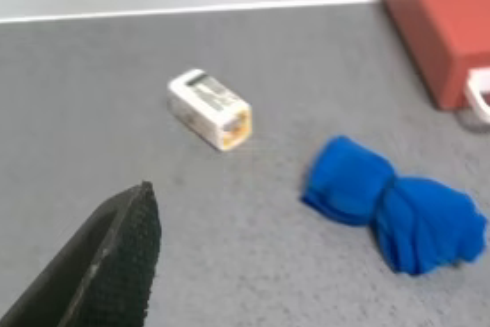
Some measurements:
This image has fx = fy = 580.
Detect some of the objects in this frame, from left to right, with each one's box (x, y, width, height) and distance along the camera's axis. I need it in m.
- white battery: [169, 69, 83, 82], 0.549 m
- blue cloth: [302, 137, 184, 138], 0.487 m

